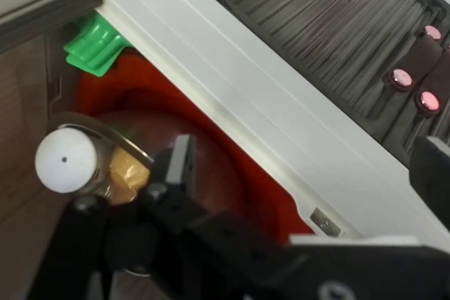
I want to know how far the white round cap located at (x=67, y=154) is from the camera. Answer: 10.9 inches
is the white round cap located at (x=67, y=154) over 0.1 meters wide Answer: no
